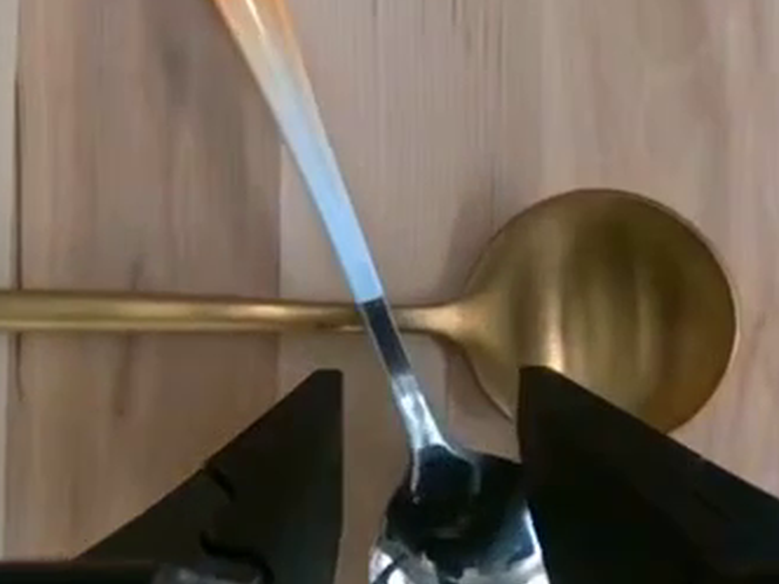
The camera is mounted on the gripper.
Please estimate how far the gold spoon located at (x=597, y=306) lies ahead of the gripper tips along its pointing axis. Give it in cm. 1.2
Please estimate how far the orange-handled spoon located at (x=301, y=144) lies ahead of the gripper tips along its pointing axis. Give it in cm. 2.8
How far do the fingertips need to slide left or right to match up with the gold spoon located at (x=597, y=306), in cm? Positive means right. +2.5
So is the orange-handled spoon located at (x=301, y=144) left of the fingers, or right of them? left
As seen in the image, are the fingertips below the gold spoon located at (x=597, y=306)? yes
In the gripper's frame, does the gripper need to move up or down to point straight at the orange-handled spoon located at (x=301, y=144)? up
